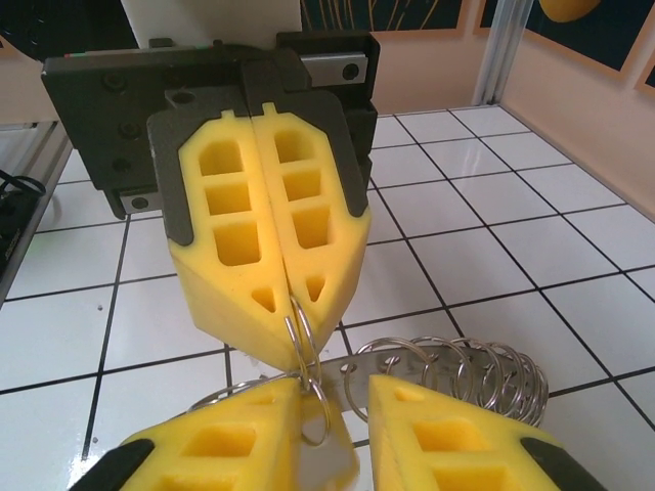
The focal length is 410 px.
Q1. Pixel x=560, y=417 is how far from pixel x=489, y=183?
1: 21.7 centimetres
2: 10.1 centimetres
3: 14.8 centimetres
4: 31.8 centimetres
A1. 4

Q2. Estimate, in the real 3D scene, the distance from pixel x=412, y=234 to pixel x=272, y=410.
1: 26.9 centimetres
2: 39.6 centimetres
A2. 2

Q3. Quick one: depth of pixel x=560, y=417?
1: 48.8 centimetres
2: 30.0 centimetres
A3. 2

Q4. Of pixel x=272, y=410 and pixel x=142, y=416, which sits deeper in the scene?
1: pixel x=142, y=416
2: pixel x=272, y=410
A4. 1

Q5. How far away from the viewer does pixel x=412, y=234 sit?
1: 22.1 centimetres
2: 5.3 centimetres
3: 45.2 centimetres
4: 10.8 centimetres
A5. 3

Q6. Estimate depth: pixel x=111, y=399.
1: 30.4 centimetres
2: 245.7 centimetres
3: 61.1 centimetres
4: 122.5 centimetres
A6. 1

